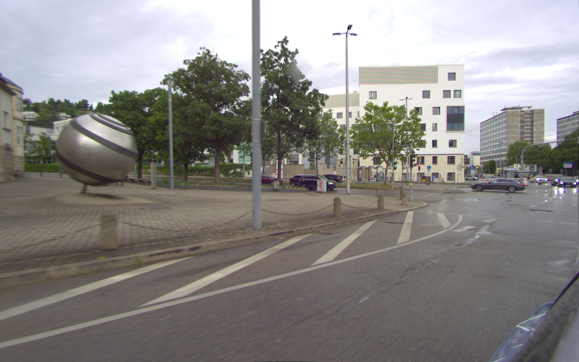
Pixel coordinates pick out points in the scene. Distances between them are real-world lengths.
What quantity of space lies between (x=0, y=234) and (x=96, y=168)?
19.2 ft

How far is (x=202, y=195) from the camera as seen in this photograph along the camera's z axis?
1720 cm

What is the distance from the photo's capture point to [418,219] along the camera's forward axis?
445 inches

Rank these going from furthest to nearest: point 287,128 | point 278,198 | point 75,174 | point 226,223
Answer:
1. point 287,128
2. point 278,198
3. point 75,174
4. point 226,223

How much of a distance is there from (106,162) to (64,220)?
13.8 ft

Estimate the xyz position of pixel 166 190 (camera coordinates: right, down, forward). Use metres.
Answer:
(-7.83, 0.82, 19.70)

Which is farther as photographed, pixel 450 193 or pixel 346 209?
pixel 450 193

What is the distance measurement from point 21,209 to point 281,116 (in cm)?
1762

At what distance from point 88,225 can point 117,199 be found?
806 cm

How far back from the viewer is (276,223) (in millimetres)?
8663

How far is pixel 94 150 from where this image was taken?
11708 millimetres

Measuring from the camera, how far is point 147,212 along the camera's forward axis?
9.96 m

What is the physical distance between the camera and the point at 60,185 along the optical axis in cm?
2169

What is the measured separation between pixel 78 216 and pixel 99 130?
422 centimetres

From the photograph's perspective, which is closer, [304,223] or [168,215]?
[304,223]

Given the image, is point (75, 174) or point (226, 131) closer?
point (75, 174)

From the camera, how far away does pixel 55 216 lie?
348 inches

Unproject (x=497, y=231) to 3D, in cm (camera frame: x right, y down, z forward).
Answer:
(631, 154, 891)

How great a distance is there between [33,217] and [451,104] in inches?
3060

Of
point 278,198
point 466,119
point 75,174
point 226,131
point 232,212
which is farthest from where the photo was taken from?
point 466,119

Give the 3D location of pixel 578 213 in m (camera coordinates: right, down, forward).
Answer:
(12.61, 1.49, 12.87)

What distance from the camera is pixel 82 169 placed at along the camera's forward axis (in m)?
11.8

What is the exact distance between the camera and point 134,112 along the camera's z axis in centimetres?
3117
